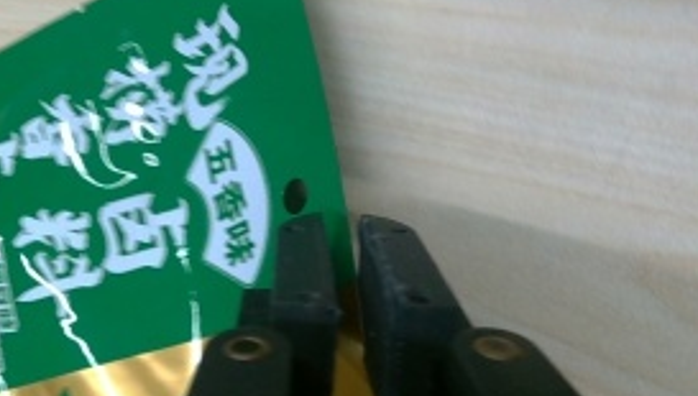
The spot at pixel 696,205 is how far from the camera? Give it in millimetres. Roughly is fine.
117 mm
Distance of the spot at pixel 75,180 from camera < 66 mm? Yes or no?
No
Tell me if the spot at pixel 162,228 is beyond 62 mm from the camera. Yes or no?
Yes
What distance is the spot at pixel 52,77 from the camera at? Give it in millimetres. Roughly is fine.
151 mm
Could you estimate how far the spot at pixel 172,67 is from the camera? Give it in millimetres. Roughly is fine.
133 mm
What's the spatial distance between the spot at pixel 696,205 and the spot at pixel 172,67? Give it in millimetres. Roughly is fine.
117 mm
